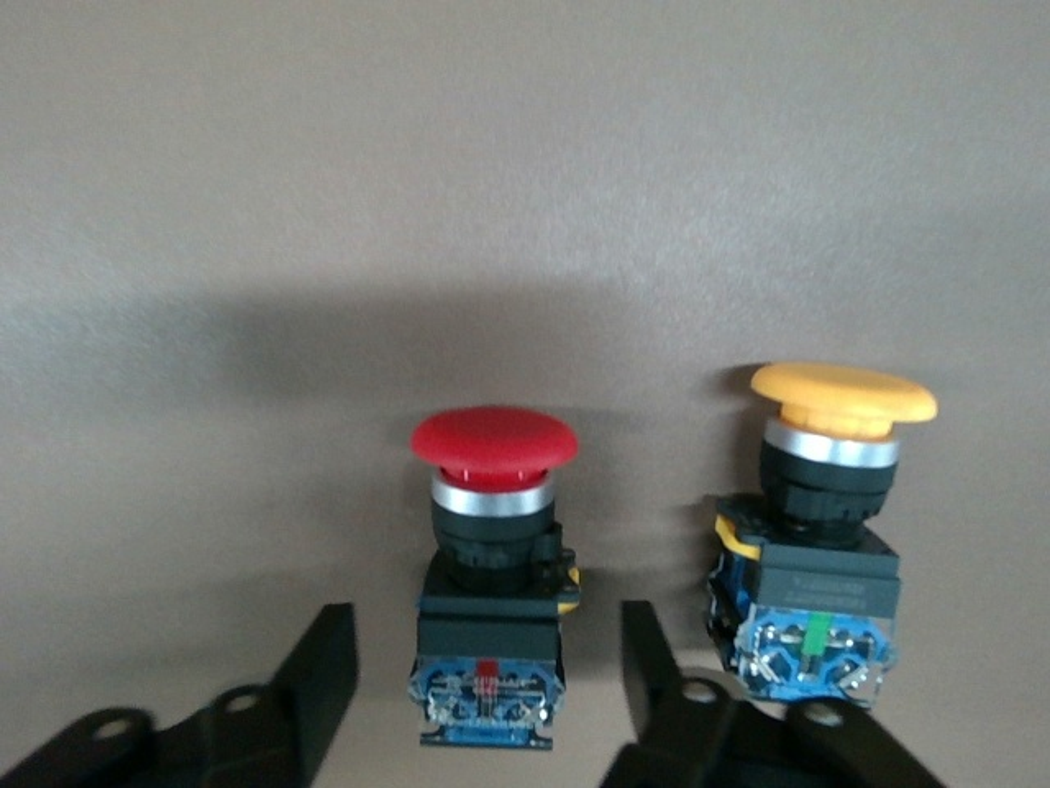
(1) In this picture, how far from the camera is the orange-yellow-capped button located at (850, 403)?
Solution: around 136 millimeters
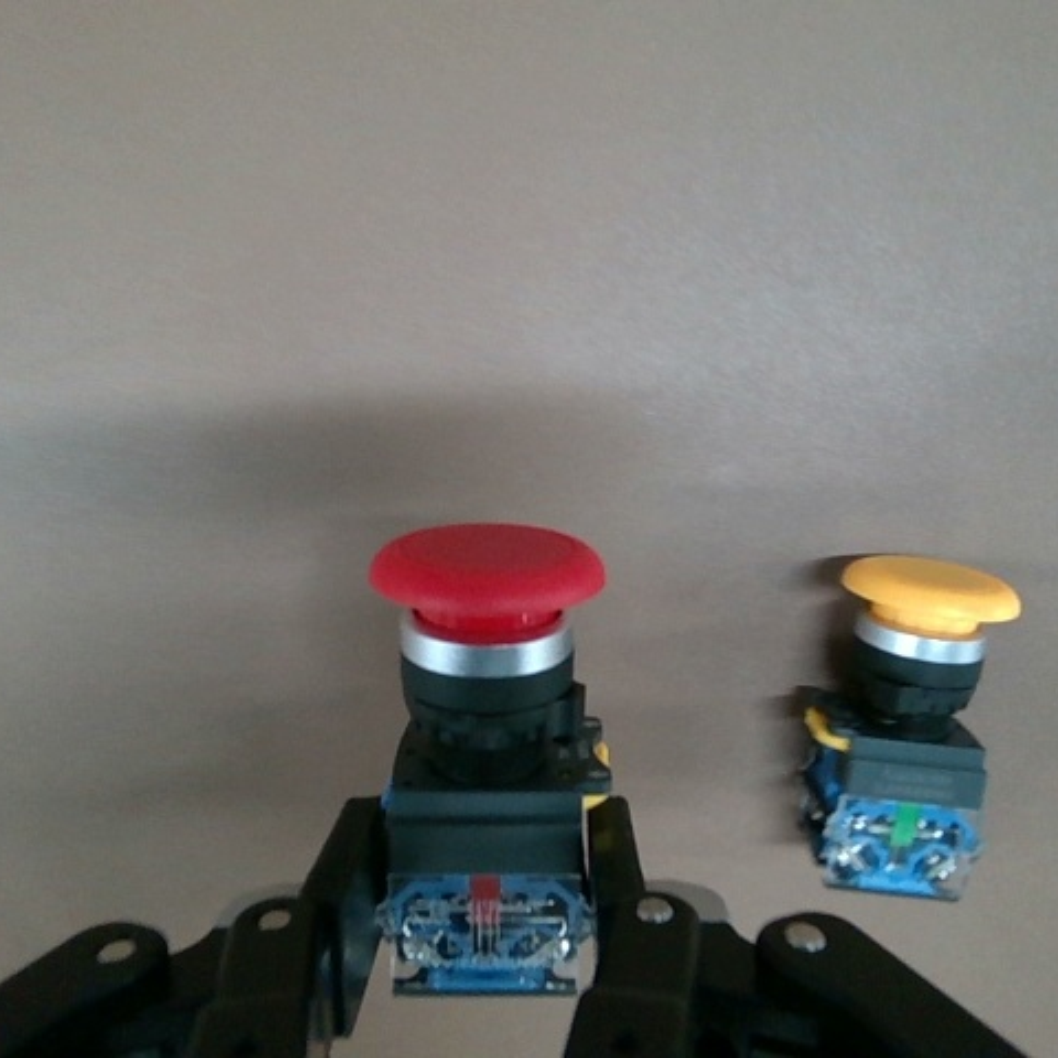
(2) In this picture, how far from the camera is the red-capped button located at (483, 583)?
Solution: around 134 millimeters
